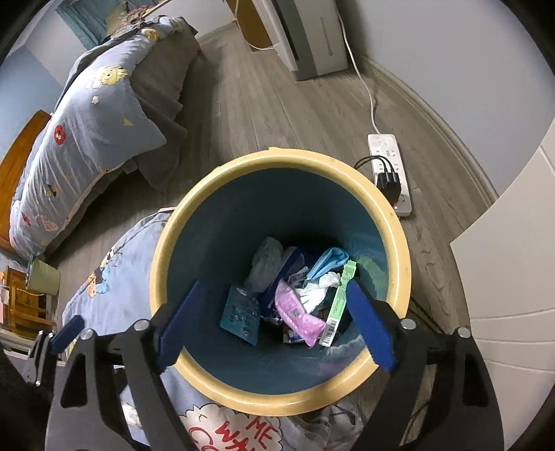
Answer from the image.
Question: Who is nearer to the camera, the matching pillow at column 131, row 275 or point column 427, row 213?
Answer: the matching pillow at column 131, row 275

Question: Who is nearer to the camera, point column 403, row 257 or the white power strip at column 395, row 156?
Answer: point column 403, row 257

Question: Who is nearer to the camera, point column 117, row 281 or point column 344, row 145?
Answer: point column 117, row 281

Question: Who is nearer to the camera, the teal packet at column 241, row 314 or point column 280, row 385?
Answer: point column 280, row 385

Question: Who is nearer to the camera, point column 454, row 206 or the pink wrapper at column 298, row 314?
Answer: the pink wrapper at column 298, row 314

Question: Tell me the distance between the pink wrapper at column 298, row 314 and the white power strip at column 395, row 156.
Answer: 41.3 cm

